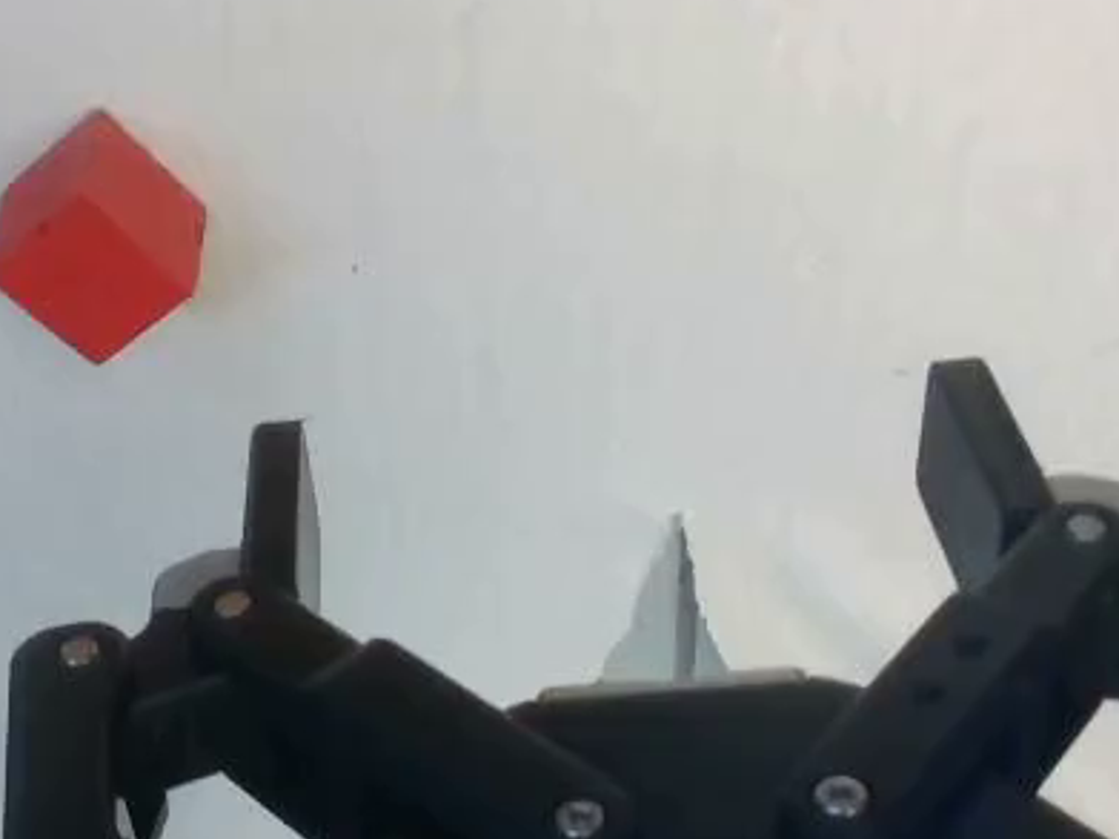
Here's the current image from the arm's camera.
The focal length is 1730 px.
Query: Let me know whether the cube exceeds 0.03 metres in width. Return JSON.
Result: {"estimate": true}
